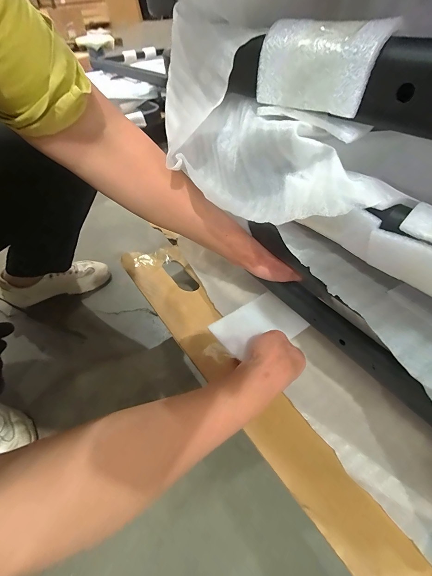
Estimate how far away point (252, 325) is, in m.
0.356
